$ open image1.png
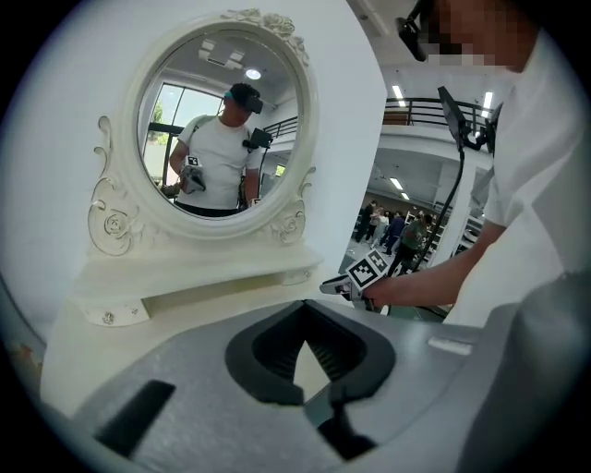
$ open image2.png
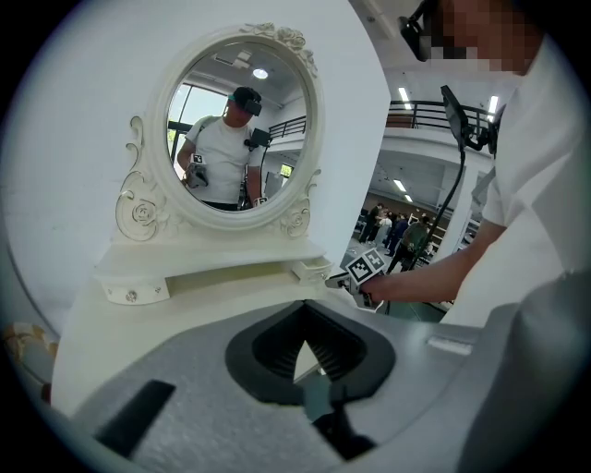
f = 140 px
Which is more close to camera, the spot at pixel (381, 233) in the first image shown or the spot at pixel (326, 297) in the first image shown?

Of the spot at pixel (381, 233) in the first image shown and the spot at pixel (326, 297) in the first image shown, the lower depth value goes to the spot at pixel (326, 297) in the first image shown.

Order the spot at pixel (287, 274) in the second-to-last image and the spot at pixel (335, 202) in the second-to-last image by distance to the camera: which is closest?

Checking the spot at pixel (287, 274) in the second-to-last image against the spot at pixel (335, 202) in the second-to-last image, the one with less depth is the spot at pixel (287, 274) in the second-to-last image.

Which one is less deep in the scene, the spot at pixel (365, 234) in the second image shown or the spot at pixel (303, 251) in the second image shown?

Of the spot at pixel (365, 234) in the second image shown and the spot at pixel (303, 251) in the second image shown, the camera is closer to the spot at pixel (303, 251) in the second image shown.

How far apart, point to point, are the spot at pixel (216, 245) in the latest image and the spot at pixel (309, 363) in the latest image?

The distance of the spot at pixel (216, 245) in the latest image from the spot at pixel (309, 363) in the latest image is about 16.3 inches.

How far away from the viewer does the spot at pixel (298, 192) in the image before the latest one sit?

The spot at pixel (298, 192) in the image before the latest one sits 19.4 inches from the camera.

